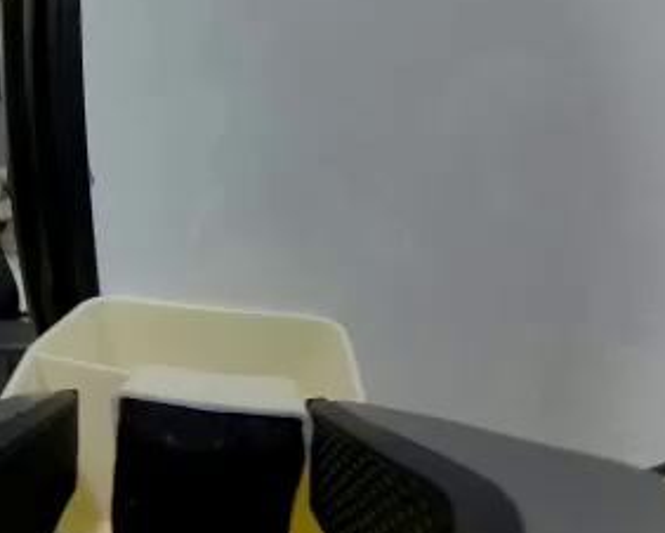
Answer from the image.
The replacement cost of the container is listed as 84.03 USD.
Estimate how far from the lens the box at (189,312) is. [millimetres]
164
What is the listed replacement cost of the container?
84.03 USD
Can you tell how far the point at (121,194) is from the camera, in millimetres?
140
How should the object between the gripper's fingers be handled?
Grip it gently by its sides.
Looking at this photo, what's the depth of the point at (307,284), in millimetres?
170
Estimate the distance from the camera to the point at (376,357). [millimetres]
191
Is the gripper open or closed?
The gripper is partly open, with its two fingers apart on either side of a black and white object.
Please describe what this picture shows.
A gripper's two dark fingers are positioned around a black and white object in front of a cream-coloured, divided container, with a plain grey-white surface behind.
